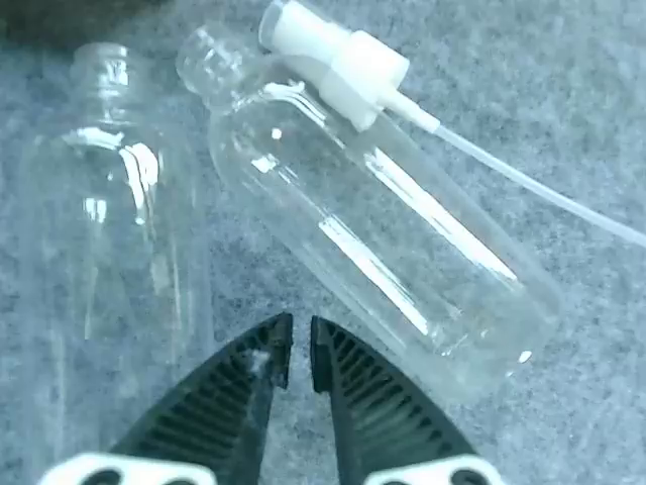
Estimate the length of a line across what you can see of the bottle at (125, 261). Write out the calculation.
Actual size ≈ 4.9 cm
Edges: (22, 263), (204, 260)
Size in pixels = √((204 − 22)² + (263 − 260)²) = 182 px
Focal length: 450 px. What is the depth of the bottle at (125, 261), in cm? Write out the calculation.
Depth = focal length × actual size ÷ size in pixels = 450 × 4.9 ÷ 182 = 12.1 cm
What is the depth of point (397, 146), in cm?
14.3
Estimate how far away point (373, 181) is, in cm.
14.1
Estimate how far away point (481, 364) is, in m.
0.138
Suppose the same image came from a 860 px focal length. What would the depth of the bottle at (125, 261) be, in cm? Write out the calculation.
Depth = focal length × actual size ÷ size in pixels = 860 × 4.9 ÷ 182 = 23.2 cm
